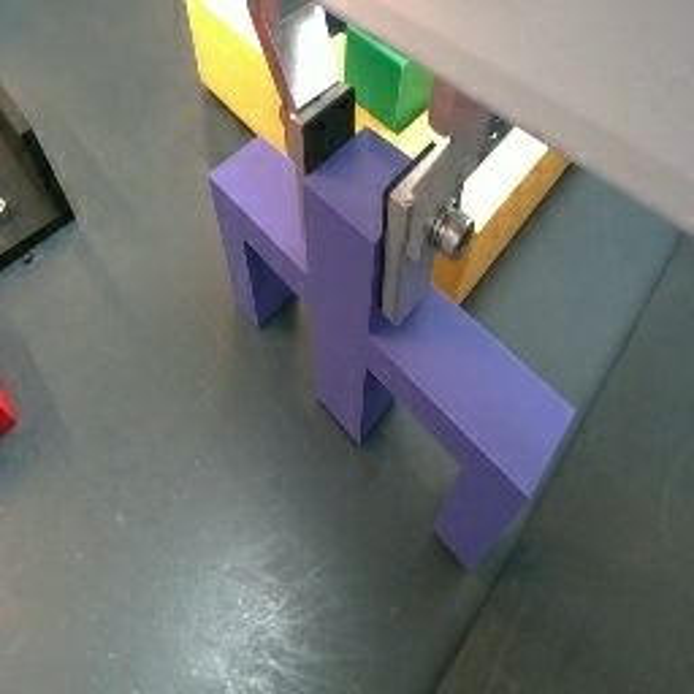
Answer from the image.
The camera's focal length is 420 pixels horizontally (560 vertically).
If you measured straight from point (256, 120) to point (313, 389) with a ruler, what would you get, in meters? 0.152
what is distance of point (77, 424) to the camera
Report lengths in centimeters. 20.4
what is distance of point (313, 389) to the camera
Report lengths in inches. 8.5
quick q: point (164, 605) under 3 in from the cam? no
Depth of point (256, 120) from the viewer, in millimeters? 282
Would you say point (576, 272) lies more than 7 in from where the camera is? yes
